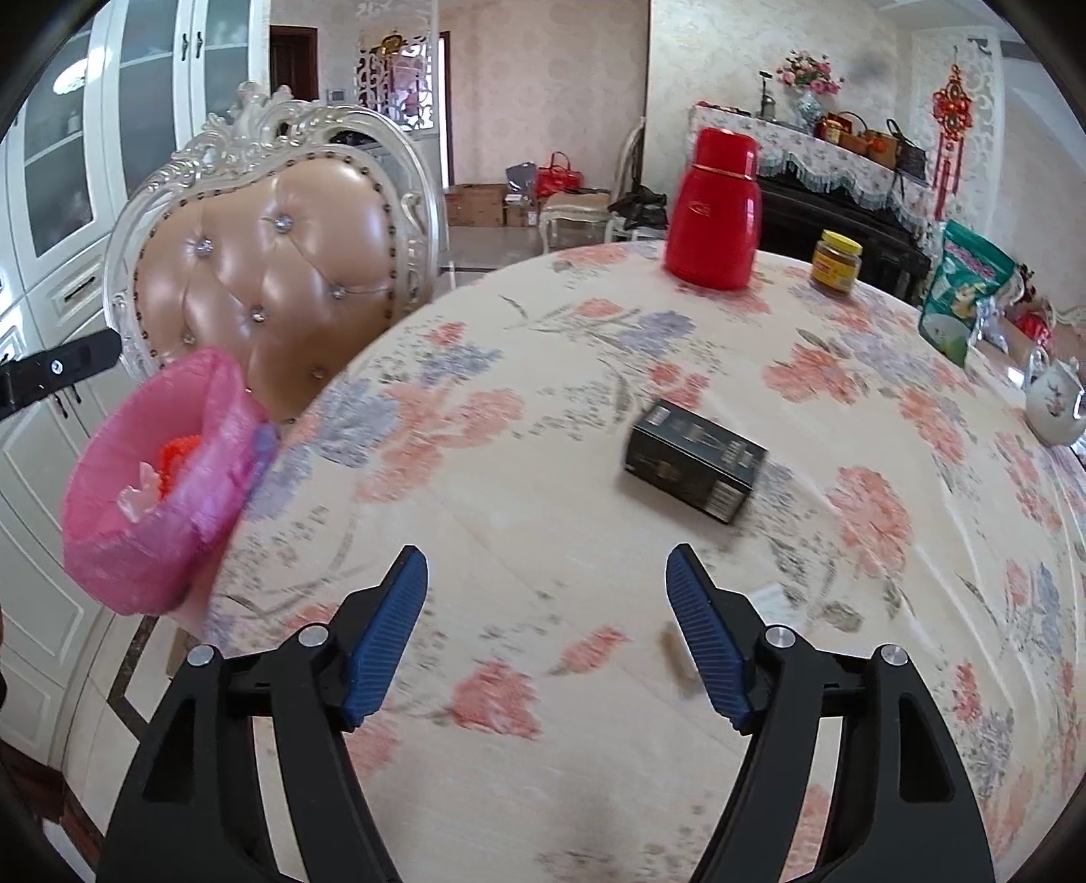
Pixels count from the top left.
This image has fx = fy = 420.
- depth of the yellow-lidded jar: 539 mm
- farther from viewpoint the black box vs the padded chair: The padded chair
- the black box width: 54 mm
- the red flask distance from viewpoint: 465 mm
